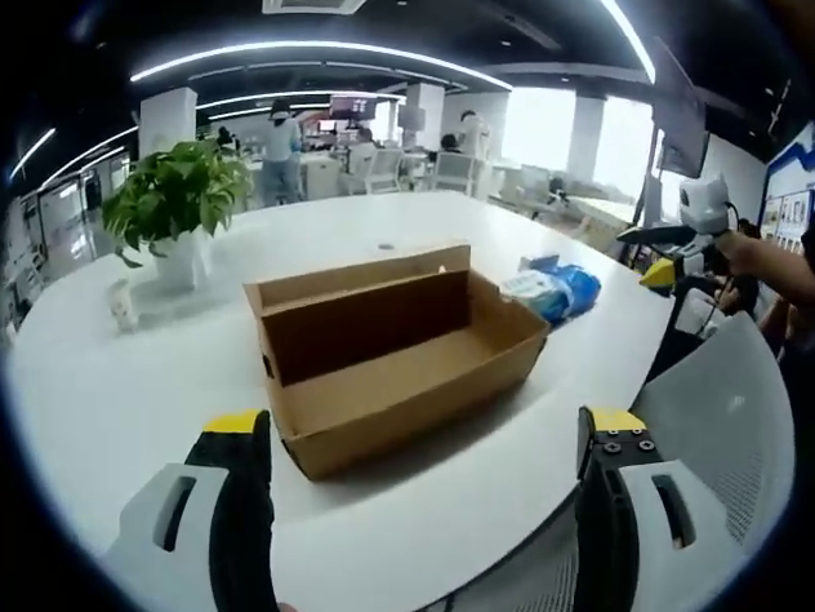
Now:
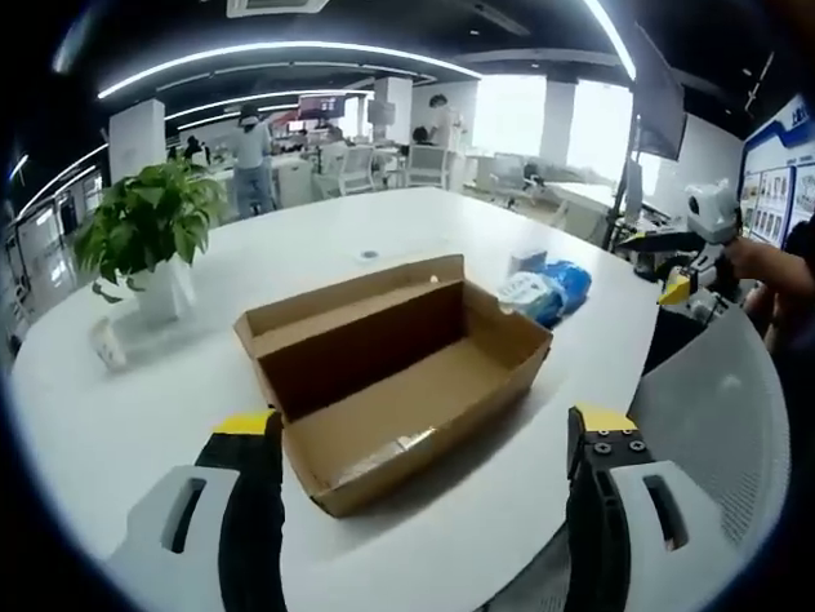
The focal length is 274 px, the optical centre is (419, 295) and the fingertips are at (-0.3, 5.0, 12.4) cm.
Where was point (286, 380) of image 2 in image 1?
[286, 343]
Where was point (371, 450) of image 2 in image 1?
[353, 413]
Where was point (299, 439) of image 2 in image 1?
[289, 402]
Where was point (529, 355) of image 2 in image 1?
[521, 340]
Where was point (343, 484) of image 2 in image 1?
[316, 433]
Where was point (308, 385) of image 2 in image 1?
[307, 353]
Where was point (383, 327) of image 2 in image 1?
[385, 305]
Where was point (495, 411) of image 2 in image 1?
[485, 393]
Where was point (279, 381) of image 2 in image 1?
[278, 341]
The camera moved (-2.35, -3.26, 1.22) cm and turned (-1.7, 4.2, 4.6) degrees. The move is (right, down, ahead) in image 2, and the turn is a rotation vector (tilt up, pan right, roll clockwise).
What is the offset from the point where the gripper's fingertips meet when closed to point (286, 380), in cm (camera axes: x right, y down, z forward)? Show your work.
Same point in image 1: (286, 343)
Lens distortion: too large to triangulate
Estimated depth ≈ 25.9 cm
Right of the camera ≈ -14.3 cm
Down from the camera ≈ 9.1 cm
From the fingertips = (right, down, depth) - fingertips = (-14.3, 9.1, 25.9) - (-0.3, 5.0, 12.4) = (-14.0, 4.1, 13.5) cm
Is that point where the fingertips would close? no
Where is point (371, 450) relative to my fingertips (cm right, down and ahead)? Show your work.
Same point in image 1: (353, 413)
Lens distortion: too large to triangulate
Estimated depth ≈ 25.1 cm
Right of the camera ≈ -5.1 cm
Down from the camera ≈ 16.3 cm
From the fingertips = (right, down, depth) - fingertips = (-5.1, 16.3, 25.1) - (-0.3, 5.0, 12.4) = (-4.8, 11.3, 12.7) cm
Is that point where the fingertips would close? no
